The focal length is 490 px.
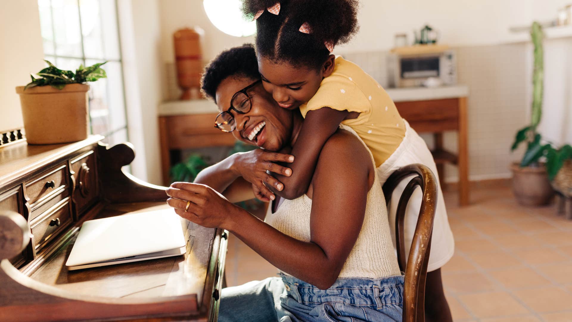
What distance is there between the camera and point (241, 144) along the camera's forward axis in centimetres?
404

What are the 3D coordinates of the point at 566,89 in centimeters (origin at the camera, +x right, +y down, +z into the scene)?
(244, -62, 427)

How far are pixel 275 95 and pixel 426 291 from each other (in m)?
0.80

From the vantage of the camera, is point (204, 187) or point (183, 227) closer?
point (204, 187)

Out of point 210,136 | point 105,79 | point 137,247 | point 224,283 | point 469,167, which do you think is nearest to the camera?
point 137,247

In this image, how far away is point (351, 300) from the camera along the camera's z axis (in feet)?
3.94

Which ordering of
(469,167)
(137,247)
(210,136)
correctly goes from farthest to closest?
(469,167)
(210,136)
(137,247)

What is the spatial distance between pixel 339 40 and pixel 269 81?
22cm

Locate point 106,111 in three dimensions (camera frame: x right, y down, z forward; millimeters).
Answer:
(-1115, -308, 3043)

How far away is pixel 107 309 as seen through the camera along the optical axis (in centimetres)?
78

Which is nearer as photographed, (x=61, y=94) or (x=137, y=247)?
(x=137, y=247)

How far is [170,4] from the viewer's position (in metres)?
4.56

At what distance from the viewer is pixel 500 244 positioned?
347 centimetres

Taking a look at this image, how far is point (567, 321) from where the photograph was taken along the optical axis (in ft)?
7.86

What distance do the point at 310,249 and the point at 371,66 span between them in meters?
3.89

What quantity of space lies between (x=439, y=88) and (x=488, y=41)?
1.07 metres

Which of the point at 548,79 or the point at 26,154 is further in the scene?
the point at 548,79

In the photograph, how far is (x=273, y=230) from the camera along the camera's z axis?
3.70ft

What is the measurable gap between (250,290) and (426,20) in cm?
395

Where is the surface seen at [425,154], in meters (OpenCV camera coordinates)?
(0.46, -0.02, 1.63)

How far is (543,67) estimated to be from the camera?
4410mm

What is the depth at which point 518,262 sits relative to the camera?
3145 millimetres

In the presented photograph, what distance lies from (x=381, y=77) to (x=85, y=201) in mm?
3768
